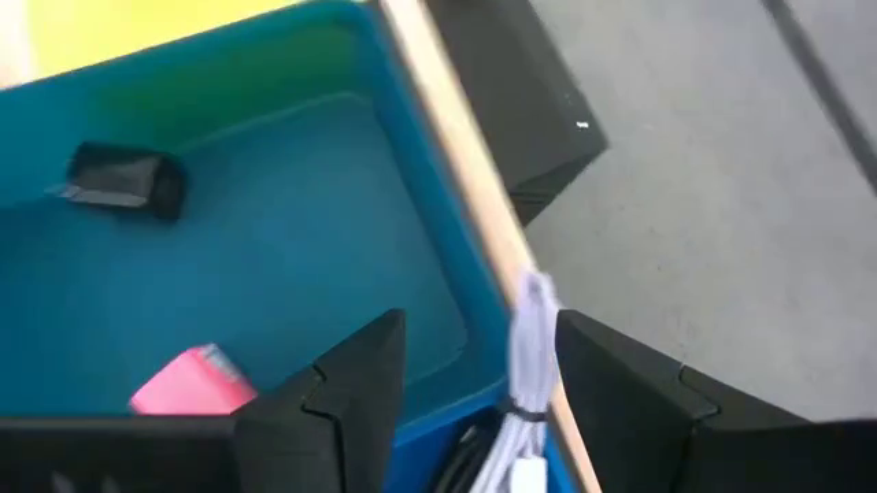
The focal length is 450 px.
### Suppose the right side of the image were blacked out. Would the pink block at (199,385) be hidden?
No

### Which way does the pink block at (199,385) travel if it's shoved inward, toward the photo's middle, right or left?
Right

